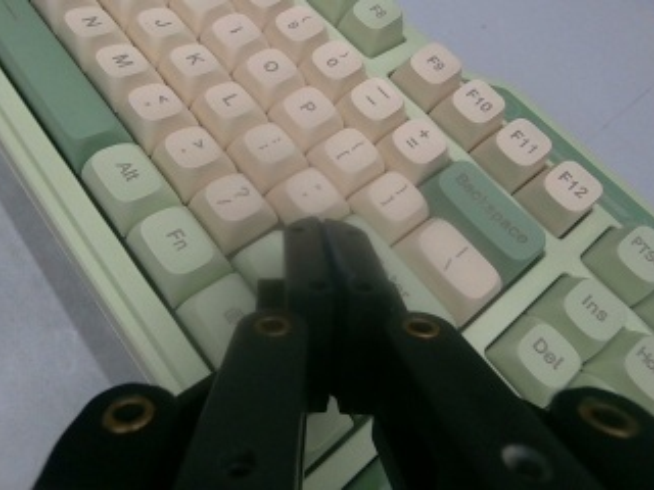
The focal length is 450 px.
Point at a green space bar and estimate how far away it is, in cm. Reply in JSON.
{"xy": [78, 119], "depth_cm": 11.9}
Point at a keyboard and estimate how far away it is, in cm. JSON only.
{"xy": [199, 121], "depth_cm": 13.1}
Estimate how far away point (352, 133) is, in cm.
13.1
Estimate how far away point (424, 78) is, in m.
0.143
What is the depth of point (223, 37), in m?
0.142
